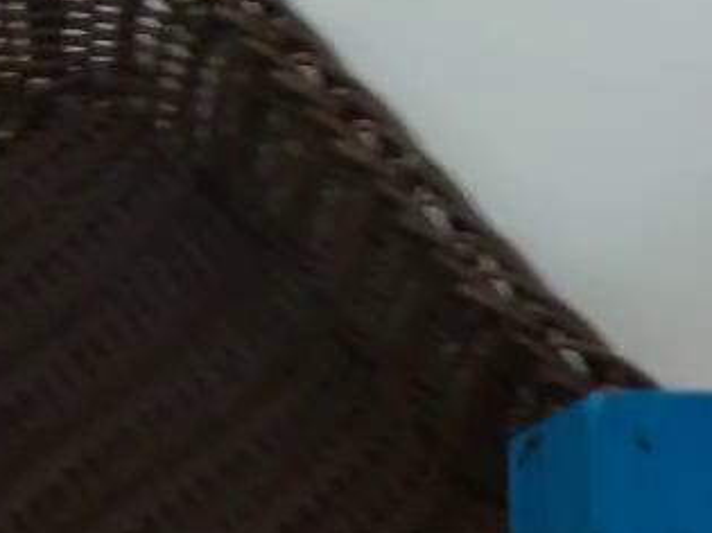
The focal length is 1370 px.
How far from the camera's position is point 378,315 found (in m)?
0.350

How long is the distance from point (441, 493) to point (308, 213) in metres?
0.079

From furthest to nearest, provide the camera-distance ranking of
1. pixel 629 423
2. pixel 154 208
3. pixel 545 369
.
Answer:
1. pixel 154 208
2. pixel 545 369
3. pixel 629 423

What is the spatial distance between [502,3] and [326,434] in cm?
14.7

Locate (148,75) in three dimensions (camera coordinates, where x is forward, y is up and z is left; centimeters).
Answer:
(37.1, 5.2, 5.6)

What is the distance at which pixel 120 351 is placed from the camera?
355 millimetres

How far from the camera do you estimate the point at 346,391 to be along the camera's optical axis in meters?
0.356

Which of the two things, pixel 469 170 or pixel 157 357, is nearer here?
pixel 157 357

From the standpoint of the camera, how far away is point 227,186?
1.212 feet

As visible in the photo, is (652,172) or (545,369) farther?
(652,172)

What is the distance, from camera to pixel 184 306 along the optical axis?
0.360 m

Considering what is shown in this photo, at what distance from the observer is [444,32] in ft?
1.344

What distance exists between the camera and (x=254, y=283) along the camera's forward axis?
364 mm

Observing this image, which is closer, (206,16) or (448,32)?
(206,16)

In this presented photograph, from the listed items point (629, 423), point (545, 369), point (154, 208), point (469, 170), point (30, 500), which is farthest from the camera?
point (469, 170)

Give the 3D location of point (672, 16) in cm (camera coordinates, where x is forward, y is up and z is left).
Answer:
(41.8, 7.5, -9.5)

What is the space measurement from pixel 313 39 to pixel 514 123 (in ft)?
0.287

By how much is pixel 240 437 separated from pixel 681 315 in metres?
0.128

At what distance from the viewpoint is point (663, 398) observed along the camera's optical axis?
0.108 meters

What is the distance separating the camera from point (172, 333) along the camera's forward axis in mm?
357

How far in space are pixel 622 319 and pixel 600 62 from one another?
8.1 cm

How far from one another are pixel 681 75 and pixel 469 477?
0.144m

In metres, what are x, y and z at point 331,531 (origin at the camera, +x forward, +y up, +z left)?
(0.343, -0.066, 0.006)
